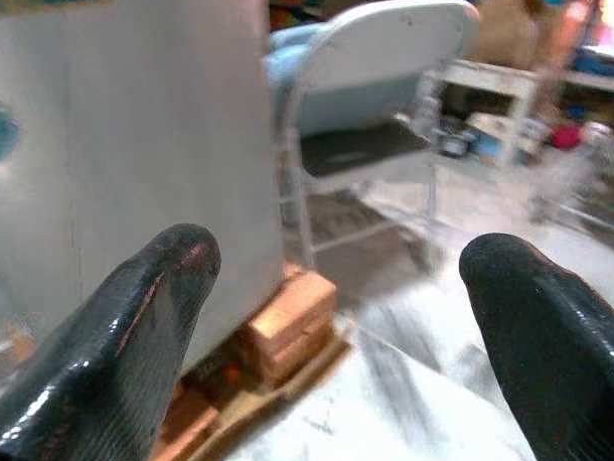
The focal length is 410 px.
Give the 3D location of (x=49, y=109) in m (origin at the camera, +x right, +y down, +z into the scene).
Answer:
(-0.269, -0.127, 0.421)

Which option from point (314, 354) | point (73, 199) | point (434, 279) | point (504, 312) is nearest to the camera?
point (504, 312)

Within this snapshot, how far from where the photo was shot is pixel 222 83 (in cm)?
58.4

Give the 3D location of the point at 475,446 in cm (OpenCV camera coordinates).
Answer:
(34.4, 44.0, 83.7)

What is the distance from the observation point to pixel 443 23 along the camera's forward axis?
85.7cm

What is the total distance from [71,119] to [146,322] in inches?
18.11

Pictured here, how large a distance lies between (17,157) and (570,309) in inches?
19.47

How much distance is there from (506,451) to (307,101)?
832 mm

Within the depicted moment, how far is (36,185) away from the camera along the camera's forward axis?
17.21 inches

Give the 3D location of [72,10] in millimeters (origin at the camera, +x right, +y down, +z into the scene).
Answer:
(-236, -221, 404)

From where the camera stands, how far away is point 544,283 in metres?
0.07

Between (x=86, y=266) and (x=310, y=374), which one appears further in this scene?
(x=310, y=374)

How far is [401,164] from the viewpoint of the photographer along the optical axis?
3.302 ft

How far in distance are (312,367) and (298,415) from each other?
0.10 meters

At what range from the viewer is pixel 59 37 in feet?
1.33

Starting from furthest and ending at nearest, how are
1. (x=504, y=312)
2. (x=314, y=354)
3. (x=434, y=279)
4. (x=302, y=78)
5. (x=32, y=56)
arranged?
(x=434, y=279) → (x=314, y=354) → (x=302, y=78) → (x=32, y=56) → (x=504, y=312)

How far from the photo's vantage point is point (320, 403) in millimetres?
905

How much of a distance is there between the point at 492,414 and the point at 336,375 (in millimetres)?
345

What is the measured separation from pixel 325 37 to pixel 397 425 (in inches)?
31.25

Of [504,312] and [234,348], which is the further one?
[234,348]

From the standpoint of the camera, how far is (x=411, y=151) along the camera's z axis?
101.4 cm

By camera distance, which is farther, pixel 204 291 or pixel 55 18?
pixel 55 18

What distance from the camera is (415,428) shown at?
2.837ft
